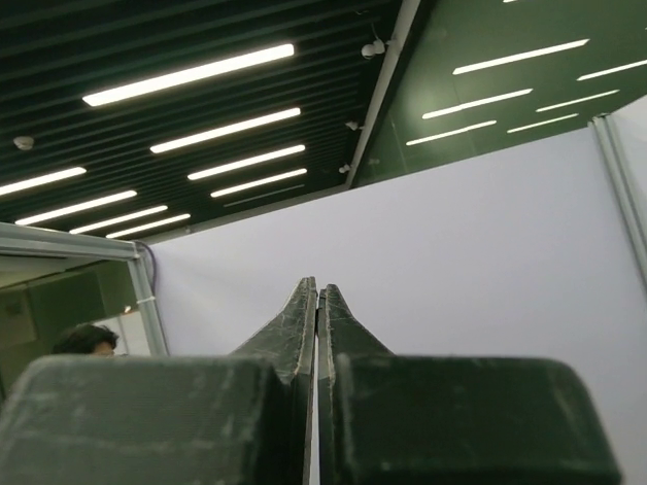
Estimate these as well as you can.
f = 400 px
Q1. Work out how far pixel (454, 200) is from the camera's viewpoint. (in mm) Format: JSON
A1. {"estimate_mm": 838}

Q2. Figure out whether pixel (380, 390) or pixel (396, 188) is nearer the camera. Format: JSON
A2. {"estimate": "pixel (380, 390)"}

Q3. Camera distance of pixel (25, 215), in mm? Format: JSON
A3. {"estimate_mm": 4093}

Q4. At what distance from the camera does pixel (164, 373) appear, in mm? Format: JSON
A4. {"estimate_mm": 34}

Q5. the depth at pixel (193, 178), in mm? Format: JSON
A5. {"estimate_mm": 4298}

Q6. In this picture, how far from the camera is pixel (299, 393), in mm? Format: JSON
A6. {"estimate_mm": 52}

